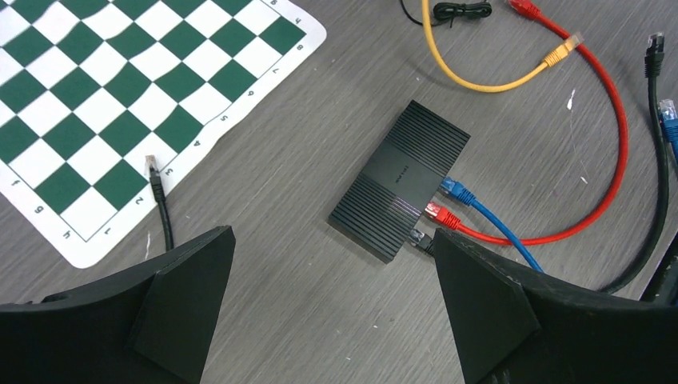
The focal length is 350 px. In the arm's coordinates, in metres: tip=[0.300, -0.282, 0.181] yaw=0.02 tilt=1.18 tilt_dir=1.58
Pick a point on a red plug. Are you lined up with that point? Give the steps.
Red plug: at (439, 214)
Going straight down, the gripper lands at: (330, 269)
Gap right in the image ~ 0.096 m
Gap up in the image ~ 0.047 m
Image right, in the arm's axes = (cos(yaw), sin(yaw)) = (cos(0.02), sin(0.02)) = (1.000, 0.020)
Image up, in the arm's axes = (-sin(yaw), cos(yaw)) = (-0.020, 1.000)
Move = gap right * image right + gap up * image up = 0.096 * (1.000, 0.020) + 0.047 * (-0.020, 1.000) = (0.095, 0.049) m
Goal = tip + move = (0.300, -0.282) + (0.095, 0.049) = (0.395, -0.233) m
Length of the move = sqrt(0.095**2 + 0.049**2) = 0.107 m
Lined up (within 0.02 m)? 0.107 >= 0.02, so no
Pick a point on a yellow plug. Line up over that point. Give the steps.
Yellow plug: at (571, 43)
Going straight down, the gripper lands at: (330, 269)
Gap right in the image ~ 0.253 m
Gap up in the image ~ 0.231 m
Image right, in the arm's axes = (cos(yaw), sin(yaw)) = (cos(0.02), sin(0.02)) = (1.000, 0.020)
Image up, in the arm's axes = (-sin(yaw), cos(yaw)) = (-0.020, 1.000)
Move = gap right * image right + gap up * image up = 0.253 * (1.000, 0.020) + 0.231 * (-0.020, 1.000) = (0.248, 0.236) m
Goal = tip + move = (0.300, -0.282) + (0.248, 0.236) = (0.548, -0.046) m
Length of the move = sqrt(0.248**2 + 0.236**2) = 0.342 m
Already lined up (within 0.02 m)? 0.342 >= 0.02, so no
